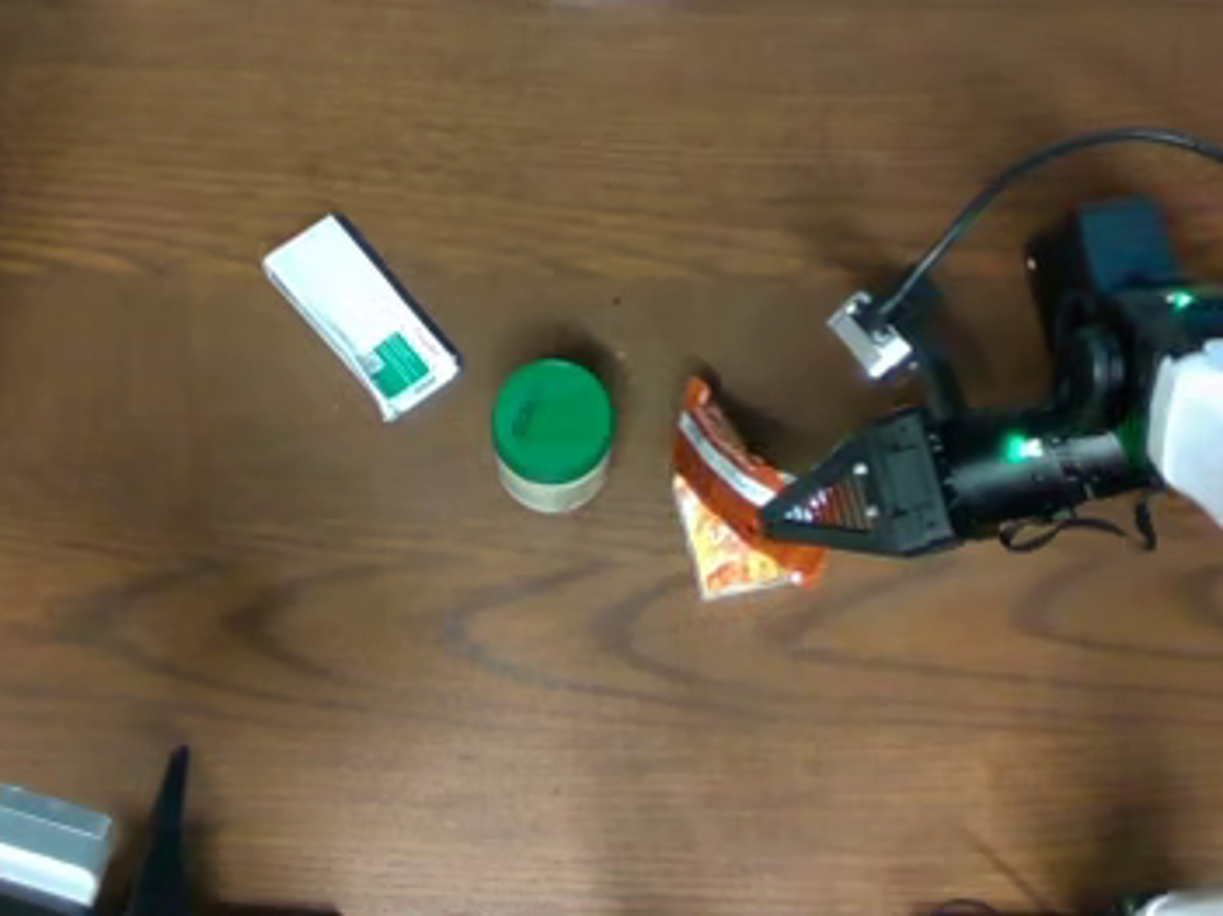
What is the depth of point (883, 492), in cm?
75.8
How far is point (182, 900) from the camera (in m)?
0.52
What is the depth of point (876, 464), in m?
0.76
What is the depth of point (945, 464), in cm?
72.6
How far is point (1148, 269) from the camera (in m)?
0.71
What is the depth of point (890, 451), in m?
0.75
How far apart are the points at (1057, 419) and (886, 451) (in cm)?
7.8
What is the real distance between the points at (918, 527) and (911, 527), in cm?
0.3
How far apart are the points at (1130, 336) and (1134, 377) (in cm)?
1.7
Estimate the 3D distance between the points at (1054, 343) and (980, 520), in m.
0.09
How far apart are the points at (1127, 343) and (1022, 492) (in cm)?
10.8
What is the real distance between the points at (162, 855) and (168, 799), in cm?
2.3
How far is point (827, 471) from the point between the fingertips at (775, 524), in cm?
4.2
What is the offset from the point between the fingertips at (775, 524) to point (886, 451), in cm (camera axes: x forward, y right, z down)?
-4.7, 4.6, -3.9
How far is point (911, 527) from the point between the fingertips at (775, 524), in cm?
9.5
